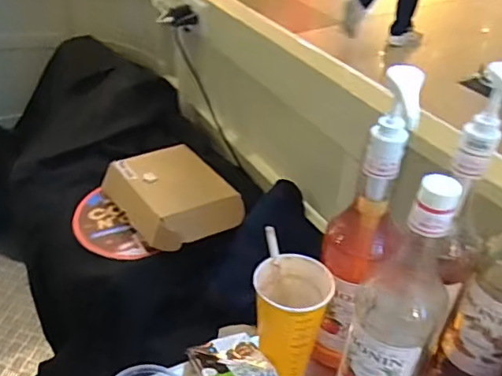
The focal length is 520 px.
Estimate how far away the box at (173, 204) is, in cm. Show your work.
Endpoints: (101, 183), (244, 213)
True span ≈ 33.8 cm
Span in pixels = √((244 − 101)² + (213 − 183)²) = 146 px
Distance = focal length × true span ÷ span in pixels = 520 × 33.8 ÷ 146 = 120.4 cm
